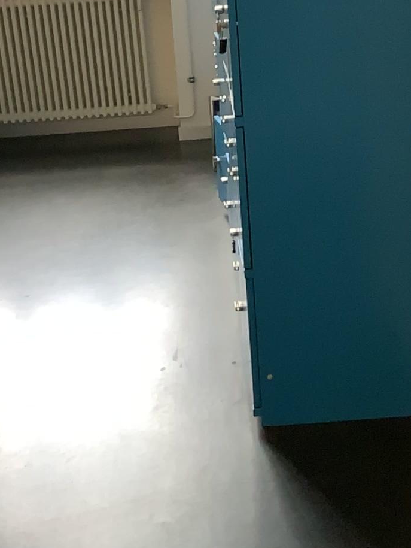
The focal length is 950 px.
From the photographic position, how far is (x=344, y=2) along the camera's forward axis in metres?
2.26

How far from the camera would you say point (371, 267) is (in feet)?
8.36

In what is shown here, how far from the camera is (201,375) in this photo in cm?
302

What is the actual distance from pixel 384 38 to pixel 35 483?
1449mm

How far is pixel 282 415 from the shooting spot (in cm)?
270

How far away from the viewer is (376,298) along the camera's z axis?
259cm

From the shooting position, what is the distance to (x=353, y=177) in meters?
2.44

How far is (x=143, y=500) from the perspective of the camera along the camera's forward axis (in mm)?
2479

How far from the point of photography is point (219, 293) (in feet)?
11.6

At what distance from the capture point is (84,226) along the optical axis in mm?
4288

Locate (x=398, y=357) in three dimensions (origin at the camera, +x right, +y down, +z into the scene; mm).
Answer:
(535, 228, 2665)

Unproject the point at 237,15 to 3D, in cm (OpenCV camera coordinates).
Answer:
(8, -63, 229)

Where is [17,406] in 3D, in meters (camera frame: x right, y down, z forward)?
(-0.56, 0.39, 2.93)

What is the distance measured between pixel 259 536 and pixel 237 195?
0.83m
